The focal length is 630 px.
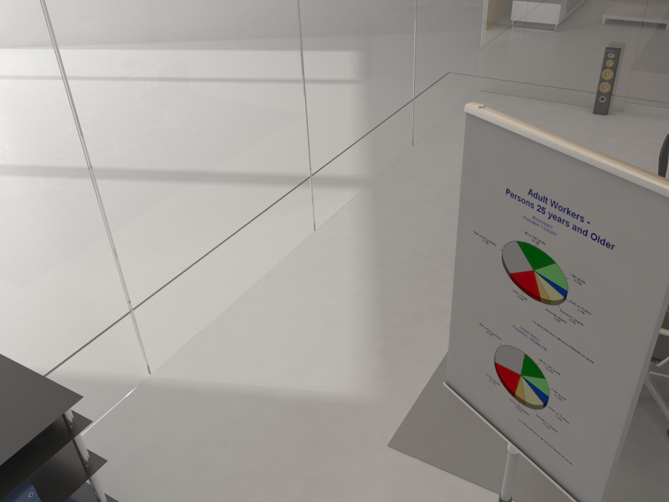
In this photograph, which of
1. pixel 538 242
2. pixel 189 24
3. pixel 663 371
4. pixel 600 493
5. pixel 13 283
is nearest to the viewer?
pixel 538 242

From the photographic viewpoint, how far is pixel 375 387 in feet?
12.2

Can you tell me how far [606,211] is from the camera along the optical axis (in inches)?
56.5

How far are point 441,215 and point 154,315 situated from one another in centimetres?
260

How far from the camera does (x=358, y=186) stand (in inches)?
223

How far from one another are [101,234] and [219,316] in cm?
126

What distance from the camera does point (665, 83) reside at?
6.66 m

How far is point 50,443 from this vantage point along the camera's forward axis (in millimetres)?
2567

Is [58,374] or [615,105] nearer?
[58,374]

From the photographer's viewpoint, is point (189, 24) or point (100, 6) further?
point (189, 24)

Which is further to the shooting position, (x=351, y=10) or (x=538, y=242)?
(x=351, y=10)

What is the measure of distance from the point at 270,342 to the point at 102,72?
1.91 metres

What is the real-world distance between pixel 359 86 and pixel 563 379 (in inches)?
154

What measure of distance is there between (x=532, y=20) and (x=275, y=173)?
4210 mm

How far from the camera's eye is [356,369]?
12.6 feet

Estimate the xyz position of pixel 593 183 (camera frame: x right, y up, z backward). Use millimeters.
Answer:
(593, 154, -1441)

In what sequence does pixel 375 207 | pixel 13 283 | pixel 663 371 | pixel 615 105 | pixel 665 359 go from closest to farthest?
pixel 13 283 < pixel 665 359 < pixel 663 371 < pixel 375 207 < pixel 615 105

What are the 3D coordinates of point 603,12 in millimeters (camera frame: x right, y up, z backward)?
(2843, 2515, -6654)

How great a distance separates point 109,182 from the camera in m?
3.23

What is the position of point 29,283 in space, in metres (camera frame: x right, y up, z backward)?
(-1.42, -0.15, -2.97)

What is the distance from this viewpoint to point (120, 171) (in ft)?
10.7

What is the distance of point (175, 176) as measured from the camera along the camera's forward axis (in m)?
3.63

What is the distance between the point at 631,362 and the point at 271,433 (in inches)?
91.8
